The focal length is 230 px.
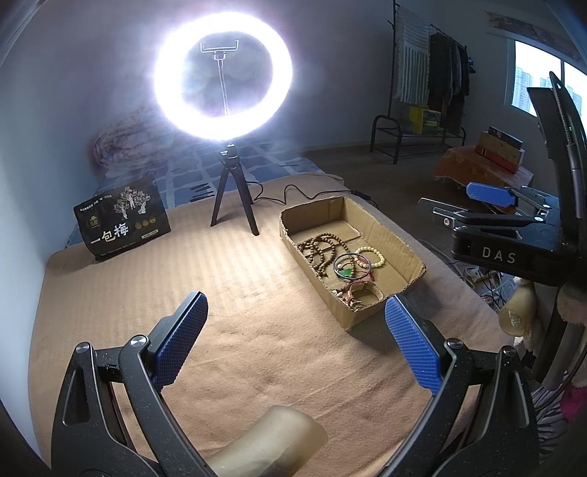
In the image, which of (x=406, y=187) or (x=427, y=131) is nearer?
(x=406, y=187)

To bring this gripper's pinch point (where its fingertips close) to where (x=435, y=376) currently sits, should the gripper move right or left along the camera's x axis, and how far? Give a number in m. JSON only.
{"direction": "right", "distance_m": 0.051}

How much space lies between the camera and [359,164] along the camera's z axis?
170.8 centimetres

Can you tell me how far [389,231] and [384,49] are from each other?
227.7cm

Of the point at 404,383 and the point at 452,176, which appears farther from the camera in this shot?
the point at 452,176

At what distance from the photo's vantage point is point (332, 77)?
64.07 inches

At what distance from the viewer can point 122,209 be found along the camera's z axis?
41.8 centimetres

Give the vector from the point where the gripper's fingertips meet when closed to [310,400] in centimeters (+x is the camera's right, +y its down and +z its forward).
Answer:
(2.1, 18.3, 10.2)

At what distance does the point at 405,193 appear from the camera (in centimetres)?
134.5

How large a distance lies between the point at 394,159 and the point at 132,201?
188.2 cm

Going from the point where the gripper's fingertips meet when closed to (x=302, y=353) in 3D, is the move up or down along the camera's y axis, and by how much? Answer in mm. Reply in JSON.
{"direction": "down", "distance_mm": 139}

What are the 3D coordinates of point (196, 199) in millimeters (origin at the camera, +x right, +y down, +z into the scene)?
(-306, -102, 661)

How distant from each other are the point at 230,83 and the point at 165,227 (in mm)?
368

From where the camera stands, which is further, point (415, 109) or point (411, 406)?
point (415, 109)

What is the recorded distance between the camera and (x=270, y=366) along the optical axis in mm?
272

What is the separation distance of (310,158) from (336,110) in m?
0.566

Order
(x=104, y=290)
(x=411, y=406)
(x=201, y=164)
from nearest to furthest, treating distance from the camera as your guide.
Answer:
(x=411, y=406) → (x=104, y=290) → (x=201, y=164)

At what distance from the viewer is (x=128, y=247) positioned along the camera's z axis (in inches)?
17.60

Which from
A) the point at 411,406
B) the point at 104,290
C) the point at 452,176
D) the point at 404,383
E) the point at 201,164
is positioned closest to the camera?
the point at 411,406

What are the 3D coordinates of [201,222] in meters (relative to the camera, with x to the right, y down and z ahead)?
(-0.236, -0.023, 0.541)

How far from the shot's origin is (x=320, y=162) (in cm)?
172.9

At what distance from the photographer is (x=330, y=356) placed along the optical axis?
0.284 meters

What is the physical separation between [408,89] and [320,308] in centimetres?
203.4

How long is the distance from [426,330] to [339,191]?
61.0 centimetres

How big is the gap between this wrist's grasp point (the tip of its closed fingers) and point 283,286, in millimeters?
262

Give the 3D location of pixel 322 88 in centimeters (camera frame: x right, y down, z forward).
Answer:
(24.6, -123.3, 166.2)

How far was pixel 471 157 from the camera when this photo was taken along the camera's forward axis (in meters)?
1.216
